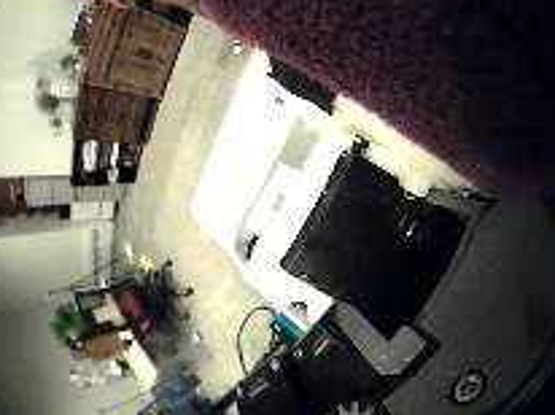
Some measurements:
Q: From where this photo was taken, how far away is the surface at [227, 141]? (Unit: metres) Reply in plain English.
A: From where the picture was taken, the surface at [227, 141] is about 0.415 metres away.
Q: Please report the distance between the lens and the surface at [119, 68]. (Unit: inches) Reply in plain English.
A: In camera coordinates, the surface at [119, 68] has a depth of 44.5 inches.
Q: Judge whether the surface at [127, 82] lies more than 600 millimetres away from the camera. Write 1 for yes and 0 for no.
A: 1
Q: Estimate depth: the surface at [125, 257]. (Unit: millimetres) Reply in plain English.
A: From the viewpoint of this photo, the surface at [125, 257] is 2698 millimetres away.
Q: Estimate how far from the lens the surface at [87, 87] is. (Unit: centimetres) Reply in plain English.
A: The surface at [87, 87] appears at a camera distance of 104.3 centimetres.
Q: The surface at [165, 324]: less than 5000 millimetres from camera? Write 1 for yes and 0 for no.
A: 1
